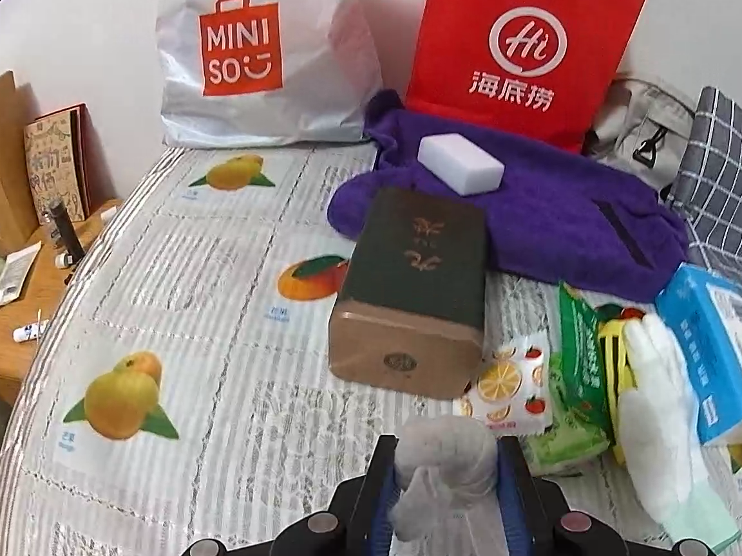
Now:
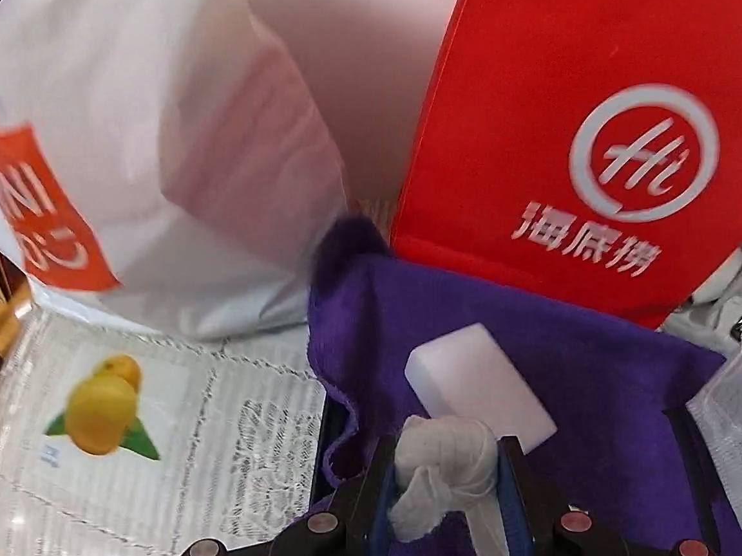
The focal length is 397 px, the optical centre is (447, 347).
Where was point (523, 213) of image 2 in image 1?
[473, 77]
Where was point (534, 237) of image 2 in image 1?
[481, 90]
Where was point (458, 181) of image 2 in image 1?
[439, 64]
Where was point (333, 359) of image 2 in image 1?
[382, 133]
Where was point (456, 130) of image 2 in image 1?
[435, 39]
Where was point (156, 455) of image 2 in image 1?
[273, 185]
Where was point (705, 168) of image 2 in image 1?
[561, 43]
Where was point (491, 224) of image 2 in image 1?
[457, 85]
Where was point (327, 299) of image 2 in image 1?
[374, 122]
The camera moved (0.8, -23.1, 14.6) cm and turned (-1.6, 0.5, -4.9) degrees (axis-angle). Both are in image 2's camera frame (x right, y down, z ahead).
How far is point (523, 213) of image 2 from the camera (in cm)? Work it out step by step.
Same point in image 1: (473, 77)
Lens distortion: too large to triangulate
Estimated depth ~ 21.0 cm
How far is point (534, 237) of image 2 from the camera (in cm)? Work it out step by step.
Same point in image 1: (481, 90)
Lens distortion: too large to triangulate
Estimated depth ~ 22.3 cm
